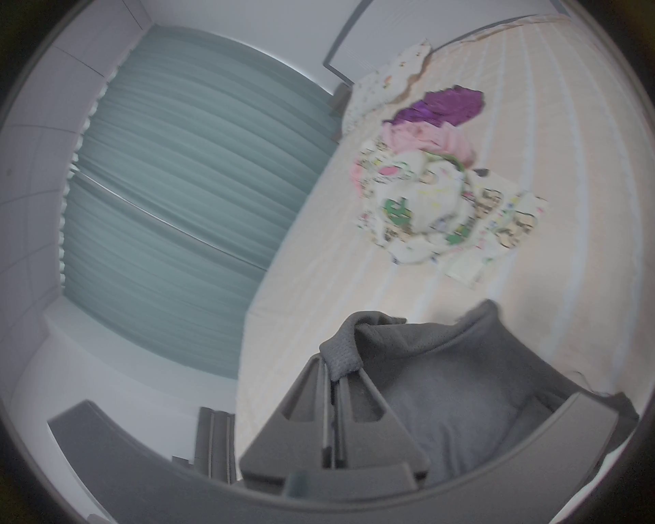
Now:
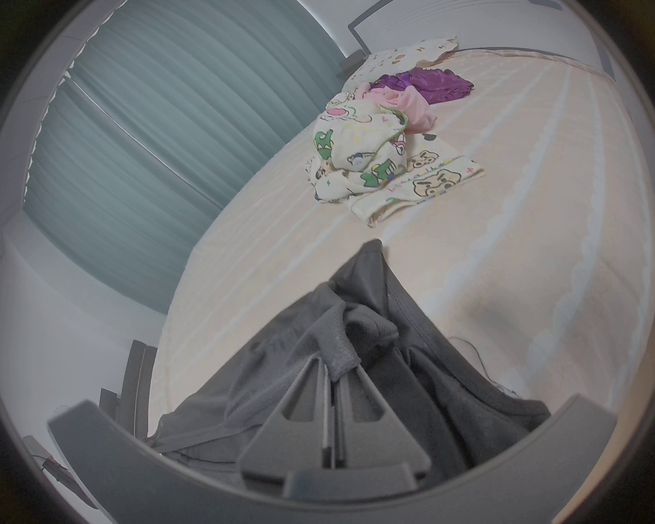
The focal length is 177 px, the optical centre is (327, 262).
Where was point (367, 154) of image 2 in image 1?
[449, 217]
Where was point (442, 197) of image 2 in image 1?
[526, 243]
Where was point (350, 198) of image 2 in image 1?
[436, 259]
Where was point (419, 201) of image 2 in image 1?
[508, 253]
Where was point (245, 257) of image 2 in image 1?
[326, 329]
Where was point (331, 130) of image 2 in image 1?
[403, 198]
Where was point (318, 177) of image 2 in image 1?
[388, 239]
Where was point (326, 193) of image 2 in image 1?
[408, 257]
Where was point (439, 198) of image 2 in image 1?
[524, 245]
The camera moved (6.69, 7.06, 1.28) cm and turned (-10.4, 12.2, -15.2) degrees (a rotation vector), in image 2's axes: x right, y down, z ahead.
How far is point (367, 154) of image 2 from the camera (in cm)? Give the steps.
Match in image 1: (449, 217)
Lens distortion: too large to triangulate
Estimated depth ≈ 17.9 cm
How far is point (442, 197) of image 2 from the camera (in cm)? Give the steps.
Match in image 1: (526, 243)
Lens distortion: too large to triangulate
Estimated depth ≈ 15.1 cm
